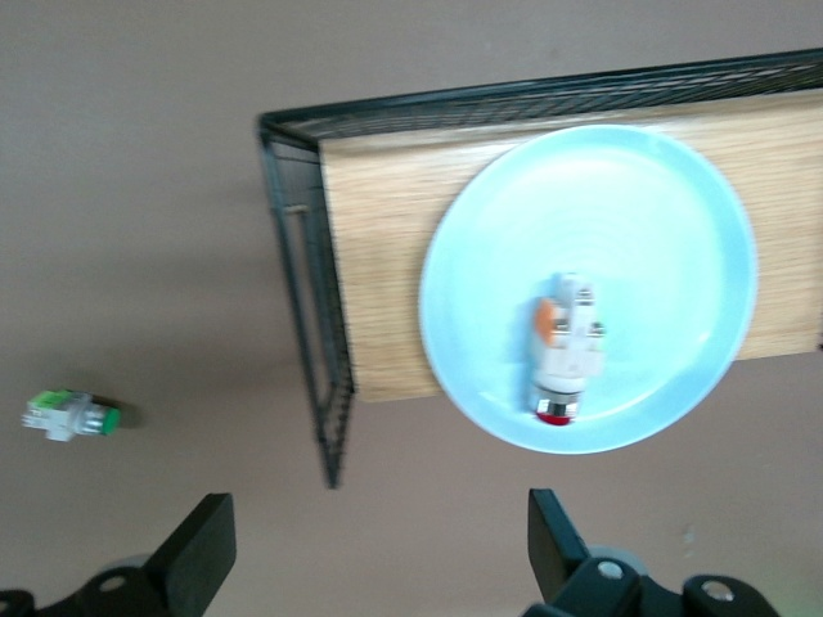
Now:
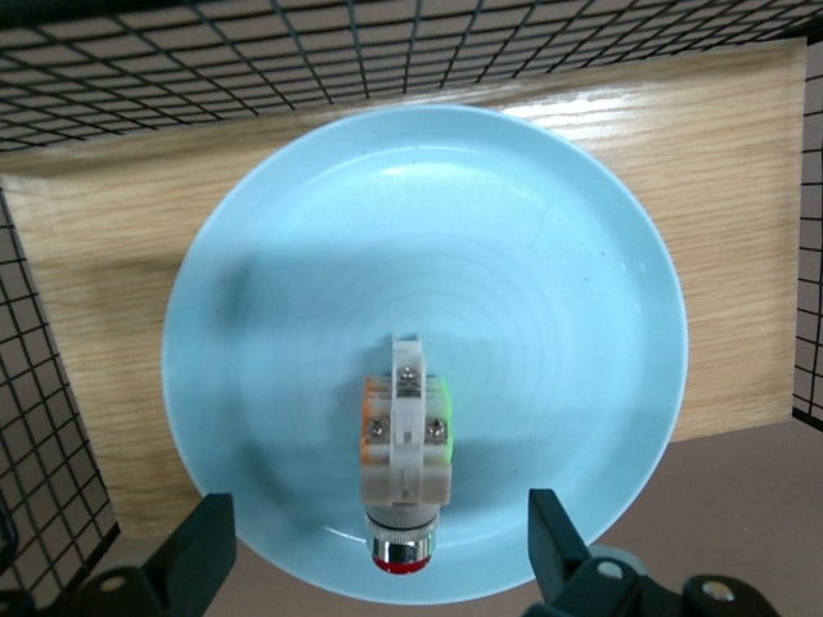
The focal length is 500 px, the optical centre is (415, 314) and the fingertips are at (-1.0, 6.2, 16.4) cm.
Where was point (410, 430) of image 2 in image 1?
[583, 326]
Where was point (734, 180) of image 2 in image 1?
[793, 180]
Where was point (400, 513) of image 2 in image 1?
[564, 382]
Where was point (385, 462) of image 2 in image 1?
[562, 346]
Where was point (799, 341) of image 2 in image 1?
out of view
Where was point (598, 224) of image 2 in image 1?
[702, 205]
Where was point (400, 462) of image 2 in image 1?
[575, 346]
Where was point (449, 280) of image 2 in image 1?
[599, 237]
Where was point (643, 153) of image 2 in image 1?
[733, 160]
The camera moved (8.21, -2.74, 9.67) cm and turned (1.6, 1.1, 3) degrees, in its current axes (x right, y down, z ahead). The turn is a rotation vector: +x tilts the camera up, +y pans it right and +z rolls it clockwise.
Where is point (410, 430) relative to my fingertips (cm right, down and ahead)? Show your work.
In image 1: (583, 326)
Lens distortion: small
Without the rotation = (583, 326) rotated by (-1.6, -1.1, -3) degrees = (573, 331)
Shift in x = 573 - 410 = 163 px
Pixels from centre = 573 - 415 = 158 px
Depth = (focal length * move right - pixels from centre * move ahead) / shift = (500 * 8.21 - 158 * 9.67) / 163 = (4105 - 1527.86) / 163 = 2577.14 / 163 = 15.8 cm
Right of the camera = (x - centre x) * depth / focal length = (410 - 415) * 15.8 / 500 = -0.2 cm
Down from the camera = (y - centre y) * depth / focal length = (430 - 314) * 15.8 / 500 = 3.7 cm
From the fingertips = (right, down, depth) - fingertips = (-0.2, 3.7, 15.8) - (-1.0, 6.2, 16.4) = (0.8, -2.5, -0.6) cm
Is that point where the fingertips would close? no
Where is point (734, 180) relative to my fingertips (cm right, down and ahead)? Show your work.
In image 1: (793, 180)
Lens distortion: small, but the point shifts too little to triangulate reliably
Estimated depth ~ 18.8 cm
Right of the camera ~ 12.2 cm
Down from the camera ~ -5.1 cm
From the fingertips = (right, down, depth) - fingertips = (12.2, -5.1, 18.8) - (-1.0, 6.2, 16.4) = (13.2, -11.3, 2.4) cm
Is that point where the fingertips would close? no
